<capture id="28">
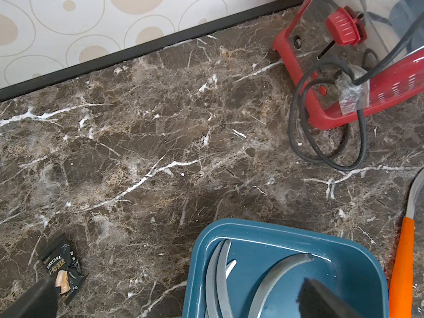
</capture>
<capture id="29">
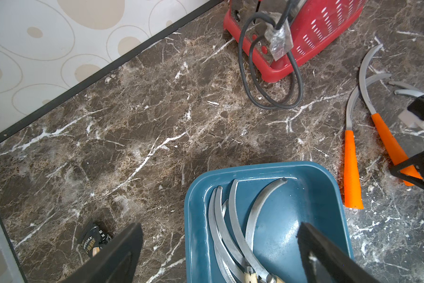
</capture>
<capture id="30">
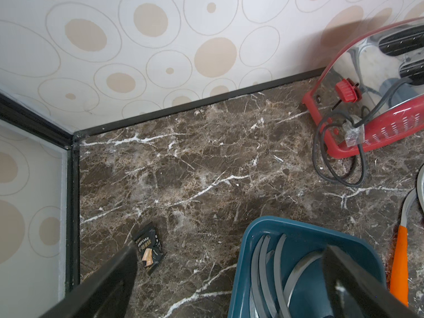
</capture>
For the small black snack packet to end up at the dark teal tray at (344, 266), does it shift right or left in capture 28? Right
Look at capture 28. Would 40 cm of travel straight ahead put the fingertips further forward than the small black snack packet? Yes
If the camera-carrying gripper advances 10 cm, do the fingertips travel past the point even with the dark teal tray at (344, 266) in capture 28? No
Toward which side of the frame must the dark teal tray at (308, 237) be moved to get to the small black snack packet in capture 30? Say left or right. Left
